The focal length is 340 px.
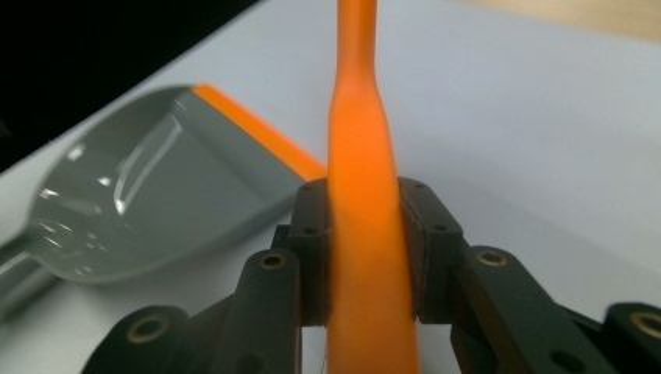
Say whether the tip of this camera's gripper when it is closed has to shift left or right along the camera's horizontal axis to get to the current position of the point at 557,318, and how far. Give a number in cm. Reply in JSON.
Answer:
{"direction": "right", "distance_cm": 2.7}

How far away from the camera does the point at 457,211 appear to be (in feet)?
0.544

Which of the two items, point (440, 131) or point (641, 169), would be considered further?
point (440, 131)

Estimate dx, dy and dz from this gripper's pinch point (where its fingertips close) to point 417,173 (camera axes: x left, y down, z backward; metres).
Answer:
(-0.039, -0.013, -0.073)

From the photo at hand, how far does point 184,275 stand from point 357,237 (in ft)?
0.467

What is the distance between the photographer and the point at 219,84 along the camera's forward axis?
0.297m

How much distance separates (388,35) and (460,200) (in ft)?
0.529

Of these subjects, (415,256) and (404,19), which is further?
(404,19)

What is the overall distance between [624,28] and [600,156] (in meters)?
0.129

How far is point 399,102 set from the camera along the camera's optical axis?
221mm

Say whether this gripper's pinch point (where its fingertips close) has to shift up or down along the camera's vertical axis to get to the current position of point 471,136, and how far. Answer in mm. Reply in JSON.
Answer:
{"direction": "up", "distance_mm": 34}

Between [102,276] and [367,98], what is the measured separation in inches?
6.19

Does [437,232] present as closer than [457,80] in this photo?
Yes

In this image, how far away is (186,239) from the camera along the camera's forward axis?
0.204 meters

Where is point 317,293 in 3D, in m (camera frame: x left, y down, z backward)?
(0.003, 0.025, -0.078)

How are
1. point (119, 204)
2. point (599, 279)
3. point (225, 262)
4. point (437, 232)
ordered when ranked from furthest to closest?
point (119, 204) > point (225, 262) > point (599, 279) > point (437, 232)

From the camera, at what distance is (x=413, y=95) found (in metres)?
0.221

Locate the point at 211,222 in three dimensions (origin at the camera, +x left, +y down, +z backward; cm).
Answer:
(7.2, 2.2, -20.6)

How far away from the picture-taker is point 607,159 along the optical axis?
6.26 inches

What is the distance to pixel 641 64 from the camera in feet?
0.602

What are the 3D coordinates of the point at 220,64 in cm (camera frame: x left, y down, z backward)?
(10.2, -11.4, -31.6)

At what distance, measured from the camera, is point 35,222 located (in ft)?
0.653

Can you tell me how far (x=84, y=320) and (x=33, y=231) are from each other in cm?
6.0

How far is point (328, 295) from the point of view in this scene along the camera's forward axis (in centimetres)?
8.0

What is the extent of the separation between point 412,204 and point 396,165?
4.23 inches

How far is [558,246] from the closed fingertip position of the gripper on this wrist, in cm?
9.6

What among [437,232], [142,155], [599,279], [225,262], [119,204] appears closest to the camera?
[437,232]
